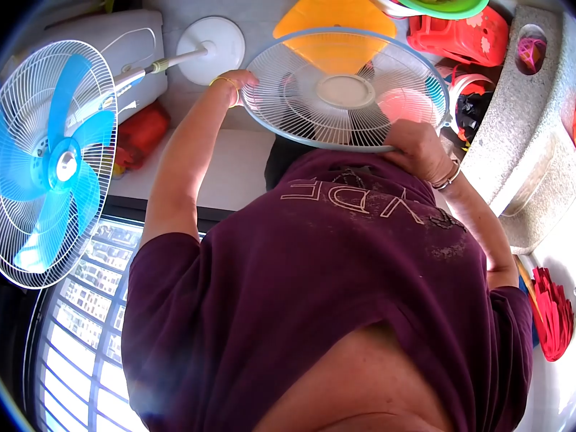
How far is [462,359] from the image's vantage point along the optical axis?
9.6 cm

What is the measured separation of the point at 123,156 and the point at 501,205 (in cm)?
133.1

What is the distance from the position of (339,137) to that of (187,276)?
32.9 centimetres

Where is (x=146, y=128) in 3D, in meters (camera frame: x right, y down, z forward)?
(-0.722, -0.446, 0.897)

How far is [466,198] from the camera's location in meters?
0.262

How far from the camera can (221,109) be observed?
34.0cm

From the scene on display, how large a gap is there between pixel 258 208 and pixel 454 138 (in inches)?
40.38

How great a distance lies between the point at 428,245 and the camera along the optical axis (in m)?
0.154

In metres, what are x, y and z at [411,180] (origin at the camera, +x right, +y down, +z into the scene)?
(0.176, -0.052, 0.281)

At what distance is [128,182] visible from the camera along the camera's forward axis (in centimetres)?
83.9

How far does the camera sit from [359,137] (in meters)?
0.371

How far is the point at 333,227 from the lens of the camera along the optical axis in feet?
0.539

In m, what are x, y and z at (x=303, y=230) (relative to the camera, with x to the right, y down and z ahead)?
(0.011, 0.011, 0.165)

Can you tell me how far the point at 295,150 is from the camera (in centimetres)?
49.4

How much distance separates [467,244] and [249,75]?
1.469ft

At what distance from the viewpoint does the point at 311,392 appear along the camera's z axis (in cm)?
10.3
